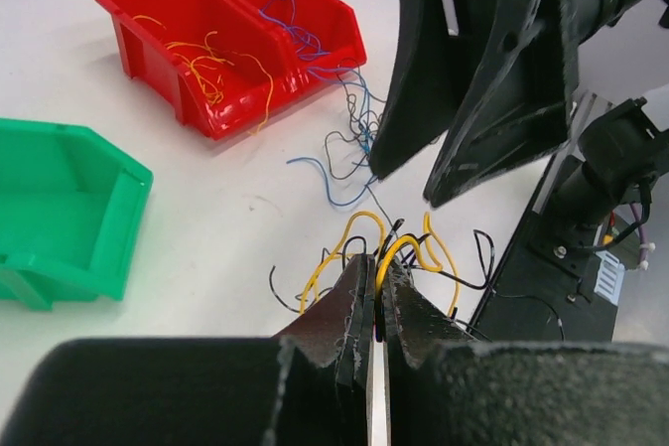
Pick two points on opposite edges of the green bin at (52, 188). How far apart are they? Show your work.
Real span: about 13.7 cm
Edge pixels: (39, 309), (57, 124)
Span in pixels = sqrt((57 - 39)^2 + (309 - 124)^2) = 186 px
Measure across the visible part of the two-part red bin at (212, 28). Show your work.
Real span: about 27.1 cm
Edge pixels: (127, 73), (357, 23)
Span in pixels = sqrt((357 - 127)^2 + (73 - 23)^2) = 235 px
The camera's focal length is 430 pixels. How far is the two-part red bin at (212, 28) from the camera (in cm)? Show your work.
Distance = focal length * real span / span in pixels = 430 * 27.1 / 235 = 49.6 cm
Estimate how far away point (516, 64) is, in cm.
20.4
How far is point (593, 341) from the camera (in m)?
0.43
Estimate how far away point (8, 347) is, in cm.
29.9
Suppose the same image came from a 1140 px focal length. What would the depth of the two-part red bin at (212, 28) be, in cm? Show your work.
Distance = focal length * real span / span in pixels = 1140 * 27.1 / 235 = 131.5 cm
